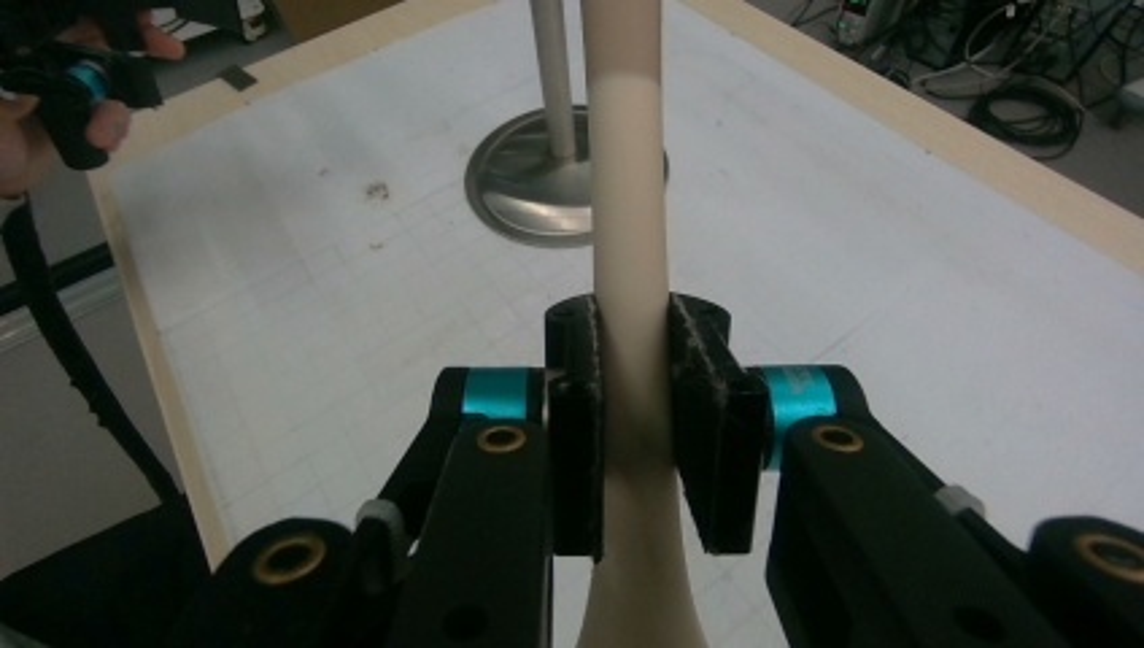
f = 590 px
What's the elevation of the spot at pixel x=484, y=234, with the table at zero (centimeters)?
0.0 centimeters
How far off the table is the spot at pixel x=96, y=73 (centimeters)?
15.5 centimeters
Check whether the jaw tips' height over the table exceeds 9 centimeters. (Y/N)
Y
